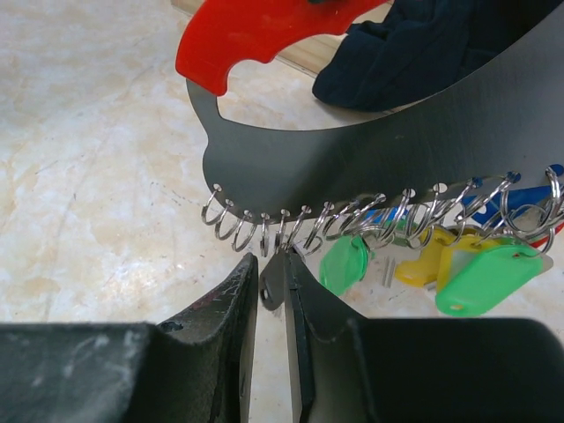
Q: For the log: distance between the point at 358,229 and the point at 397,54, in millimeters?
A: The vector from the point at 358,229 to the point at 397,54 has a length of 229 millimeters.
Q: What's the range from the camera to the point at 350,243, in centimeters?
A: The depth of the point at 350,243 is 17.6 centimeters.
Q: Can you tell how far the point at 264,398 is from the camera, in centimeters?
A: Relative to the camera, the point at 264,398 sits at a depth of 20.5 centimeters.
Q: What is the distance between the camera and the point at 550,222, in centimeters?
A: From where the picture was taken, the point at 550,222 is about 10.3 centimeters away.
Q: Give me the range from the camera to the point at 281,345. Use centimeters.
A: The range from the camera to the point at 281,345 is 22.3 centimeters.
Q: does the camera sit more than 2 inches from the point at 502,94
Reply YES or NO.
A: YES
